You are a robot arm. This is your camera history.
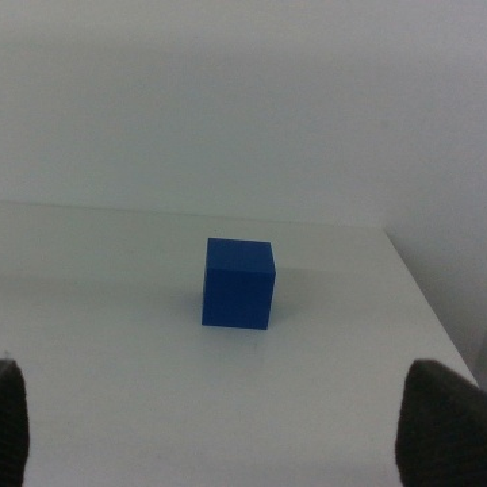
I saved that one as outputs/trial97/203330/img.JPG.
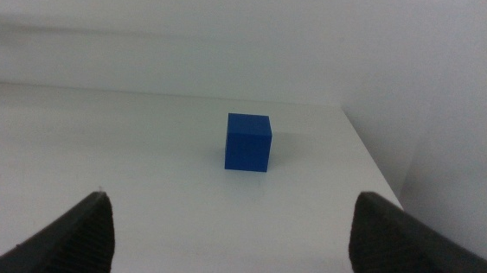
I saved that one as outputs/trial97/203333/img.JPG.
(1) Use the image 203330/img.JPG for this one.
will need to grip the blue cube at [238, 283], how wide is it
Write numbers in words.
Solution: five centimetres
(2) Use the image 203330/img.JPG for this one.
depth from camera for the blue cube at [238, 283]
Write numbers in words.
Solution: forty-four centimetres
